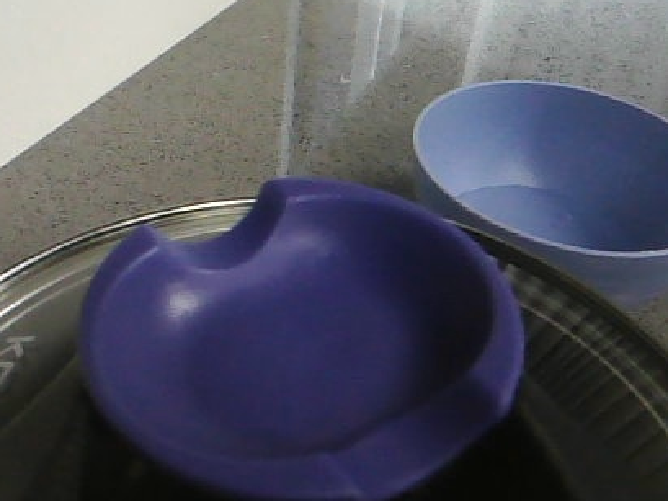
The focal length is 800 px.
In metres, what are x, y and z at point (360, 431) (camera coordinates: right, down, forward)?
(0.004, 0.025, 0.114)

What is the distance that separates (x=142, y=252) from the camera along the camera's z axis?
4.85 inches

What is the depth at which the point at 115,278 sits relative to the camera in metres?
0.117

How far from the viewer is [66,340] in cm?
17.1

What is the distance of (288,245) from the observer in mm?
134

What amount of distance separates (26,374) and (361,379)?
4.7 centimetres

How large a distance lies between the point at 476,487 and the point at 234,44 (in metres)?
0.503

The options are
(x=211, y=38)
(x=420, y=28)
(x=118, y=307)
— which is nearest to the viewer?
(x=118, y=307)

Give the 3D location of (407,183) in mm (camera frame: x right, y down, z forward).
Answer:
(43, -39, 467)

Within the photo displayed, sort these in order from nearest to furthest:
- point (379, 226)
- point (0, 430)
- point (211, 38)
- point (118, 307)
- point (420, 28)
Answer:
point (0, 430)
point (118, 307)
point (379, 226)
point (211, 38)
point (420, 28)

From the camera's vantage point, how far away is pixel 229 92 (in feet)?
1.734

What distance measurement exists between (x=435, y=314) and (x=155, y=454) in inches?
1.90

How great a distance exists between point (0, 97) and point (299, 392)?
0.362m

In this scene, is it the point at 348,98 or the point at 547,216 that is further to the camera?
the point at 348,98

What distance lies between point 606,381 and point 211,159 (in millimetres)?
390

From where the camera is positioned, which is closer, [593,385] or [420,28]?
[593,385]

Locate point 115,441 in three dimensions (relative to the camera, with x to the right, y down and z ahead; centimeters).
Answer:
(-3.0, 2.6, 11.2)

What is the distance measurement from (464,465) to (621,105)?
0.353 meters

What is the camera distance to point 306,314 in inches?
5.03

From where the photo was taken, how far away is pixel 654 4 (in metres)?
0.719

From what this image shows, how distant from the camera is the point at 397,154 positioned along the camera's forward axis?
49.2 centimetres

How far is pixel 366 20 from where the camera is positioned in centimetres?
63.6

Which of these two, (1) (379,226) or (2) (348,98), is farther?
(2) (348,98)
